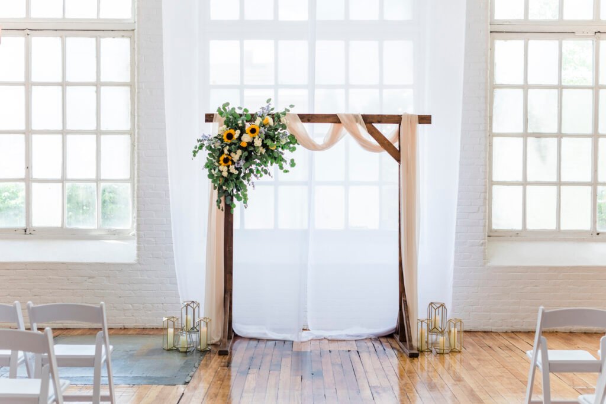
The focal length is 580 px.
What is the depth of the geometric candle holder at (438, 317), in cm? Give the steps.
Opposite edges: (437, 302), (437, 333)
Actual size ~ 28.1 cm
Apparent size = 333 - 302 = 31 px
Distance = focal length * actual size / apparent size = 580 * 28.1 / 31 = 525.7 cm
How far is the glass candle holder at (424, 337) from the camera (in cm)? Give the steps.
Opposite edges: (422, 319), (423, 351)
Actual size ~ 28.8 cm
Apparent size = sqrt((423 - 422)**2 + (351 - 319)**2) = 32 px
Distance = focal length * actual size / apparent size = 580 * 28.8 / 32 = 522.0 cm
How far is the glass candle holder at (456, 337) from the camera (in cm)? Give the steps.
Opposite edges: (455, 318), (455, 352)
Actual size ~ 29.6 cm
Apparent size = 352 - 318 = 34 px
Distance = focal length * actual size / apparent size = 580 * 29.6 / 34 = 504.9 cm
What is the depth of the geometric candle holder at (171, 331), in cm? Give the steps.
Opposite edges: (170, 316), (170, 350)
Actual size ~ 29.2 cm
Apparent size = 350 - 316 = 34 px
Distance = focal length * actual size / apparent size = 580 * 29.2 / 34 = 498.1 cm
